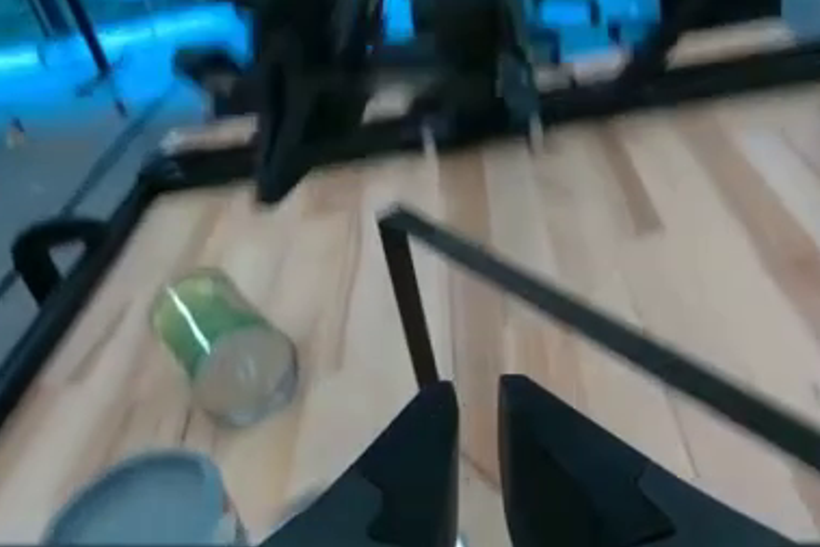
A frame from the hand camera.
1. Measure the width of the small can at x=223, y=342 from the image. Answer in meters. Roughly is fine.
approximately 0.06 m
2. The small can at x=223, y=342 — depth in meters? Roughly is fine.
approximately 0.43 m
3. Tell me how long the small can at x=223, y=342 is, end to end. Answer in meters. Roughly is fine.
approximately 0.11 m
